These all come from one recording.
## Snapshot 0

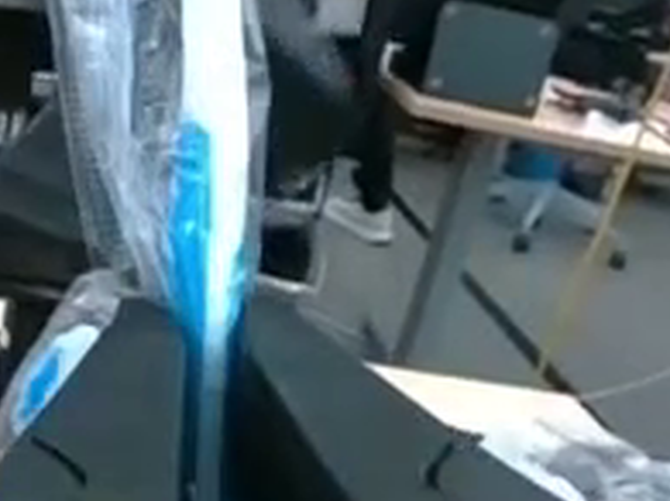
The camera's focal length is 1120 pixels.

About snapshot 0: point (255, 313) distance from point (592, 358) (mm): 3216
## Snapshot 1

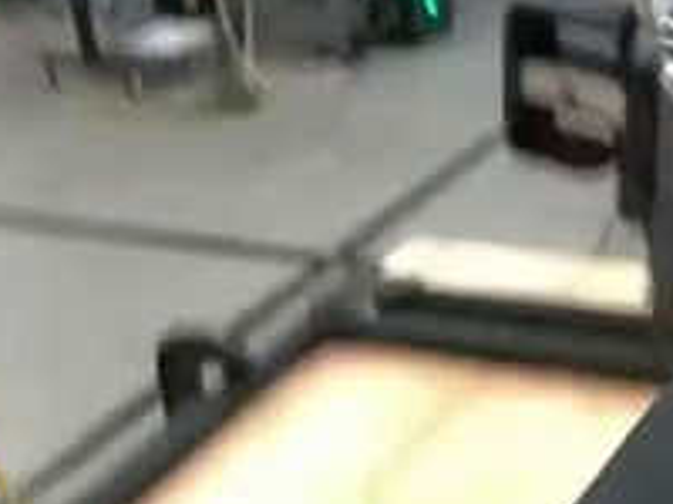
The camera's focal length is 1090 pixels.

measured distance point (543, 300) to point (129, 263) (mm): 2636
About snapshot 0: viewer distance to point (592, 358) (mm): 3234
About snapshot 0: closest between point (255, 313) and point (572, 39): point (255, 313)
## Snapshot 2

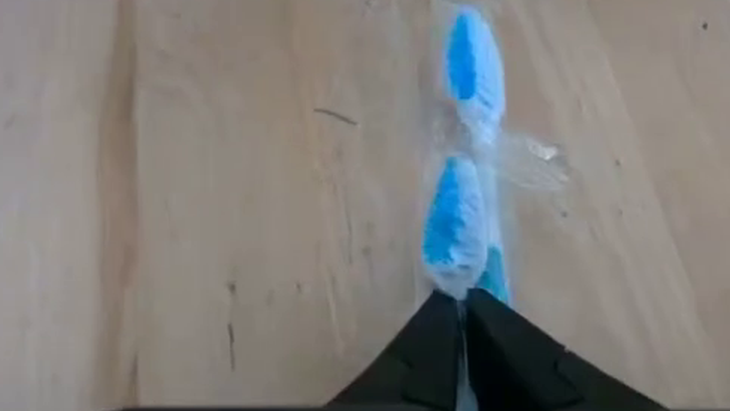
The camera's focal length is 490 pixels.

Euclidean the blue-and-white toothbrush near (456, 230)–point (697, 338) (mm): 65
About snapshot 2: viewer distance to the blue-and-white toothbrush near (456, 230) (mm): 114
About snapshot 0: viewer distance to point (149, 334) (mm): 93
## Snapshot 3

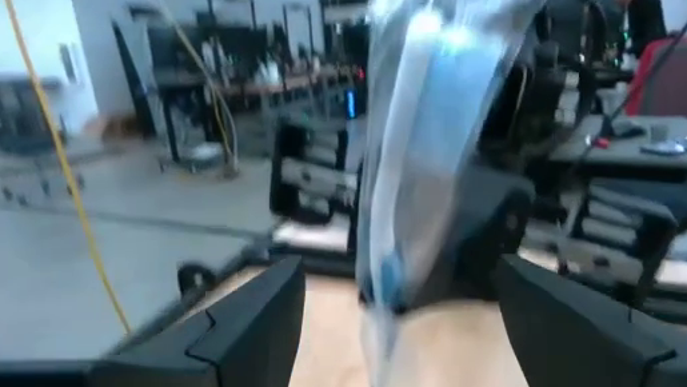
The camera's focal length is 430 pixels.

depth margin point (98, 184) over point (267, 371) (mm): 4492
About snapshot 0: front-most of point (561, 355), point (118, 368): point (118, 368)
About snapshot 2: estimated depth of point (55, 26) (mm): 154
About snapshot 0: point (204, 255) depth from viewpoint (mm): 101
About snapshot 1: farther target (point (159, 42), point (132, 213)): point (159, 42)
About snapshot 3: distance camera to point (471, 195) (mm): 177
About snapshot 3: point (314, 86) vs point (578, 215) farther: point (314, 86)
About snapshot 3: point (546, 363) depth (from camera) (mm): 83
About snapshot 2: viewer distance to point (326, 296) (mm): 118
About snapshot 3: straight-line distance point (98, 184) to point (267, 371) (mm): 5163
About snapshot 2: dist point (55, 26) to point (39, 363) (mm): 98
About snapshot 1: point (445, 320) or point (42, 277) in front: point (445, 320)
